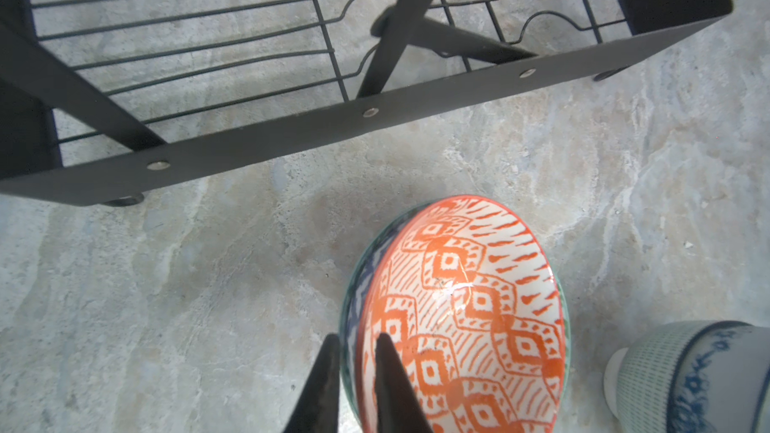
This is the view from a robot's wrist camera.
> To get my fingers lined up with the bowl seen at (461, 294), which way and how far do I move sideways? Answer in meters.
Right: 0.058m.
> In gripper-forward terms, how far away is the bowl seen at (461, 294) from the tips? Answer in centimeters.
Approx. 5.5cm.
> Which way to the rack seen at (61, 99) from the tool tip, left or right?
Left.
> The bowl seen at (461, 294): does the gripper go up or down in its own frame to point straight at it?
Down.
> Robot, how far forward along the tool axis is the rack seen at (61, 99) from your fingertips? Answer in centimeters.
Approx. 0.9cm.
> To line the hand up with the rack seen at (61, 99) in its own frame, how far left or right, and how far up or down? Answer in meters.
Left: 0.074m and up: 0.074m.
